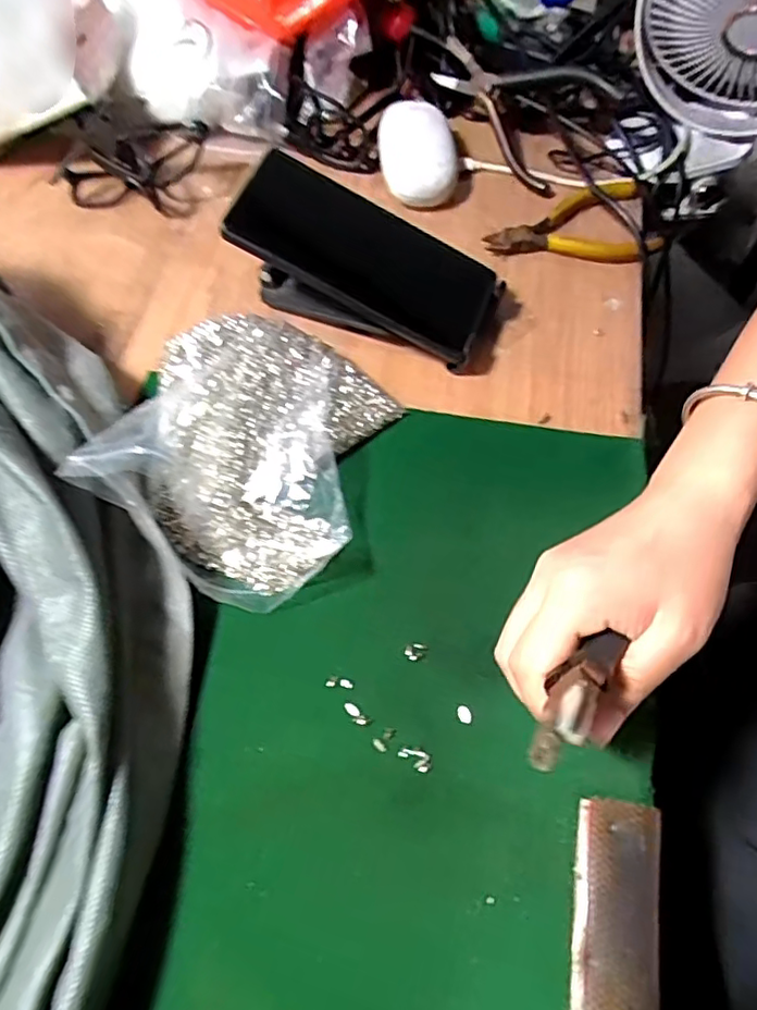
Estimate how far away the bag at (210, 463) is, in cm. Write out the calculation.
Edges: (362, 372), (189, 580)
Actual span across the view ~ 15.3 cm
Apparent span = sqrt((362 - 189)**2 + (580 - 372)**2) = 271 px
Focal length ~ 650 px
Depth = focal length * actual span / apparent span = 650 * 15.3 / 271 = 36.7 cm
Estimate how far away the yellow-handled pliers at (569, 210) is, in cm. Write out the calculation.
Edges: (483, 238), (663, 245)
Actual span across the view ~ 13.0 cm
Apparent span = sqrt((663 - 483)**2 + (245 - 238)**2) = 180 px
Depth = focal length * actual span / apparent span = 650 * 13.0 / 180 = 46.9 cm
